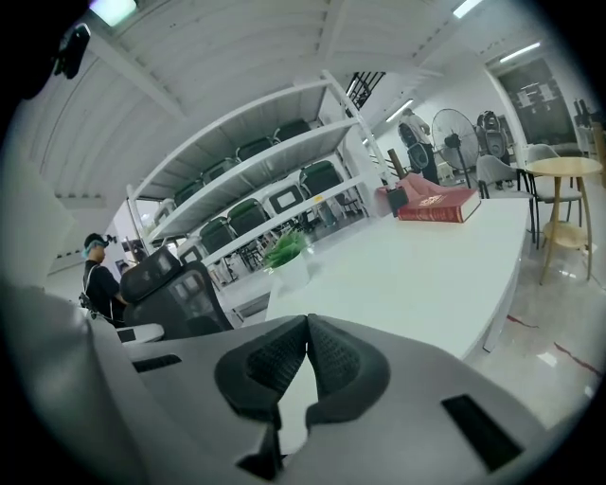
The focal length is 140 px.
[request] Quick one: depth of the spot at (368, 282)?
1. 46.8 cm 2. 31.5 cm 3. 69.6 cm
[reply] 2
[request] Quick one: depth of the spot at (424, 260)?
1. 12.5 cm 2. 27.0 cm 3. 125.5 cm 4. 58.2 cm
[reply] 2
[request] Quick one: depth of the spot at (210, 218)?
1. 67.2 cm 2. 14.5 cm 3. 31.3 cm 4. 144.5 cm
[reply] 4
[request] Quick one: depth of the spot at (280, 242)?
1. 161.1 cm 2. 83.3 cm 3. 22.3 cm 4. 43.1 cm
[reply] 4
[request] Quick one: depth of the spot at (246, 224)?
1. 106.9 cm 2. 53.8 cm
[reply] 1
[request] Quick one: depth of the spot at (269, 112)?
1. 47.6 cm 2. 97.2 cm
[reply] 2
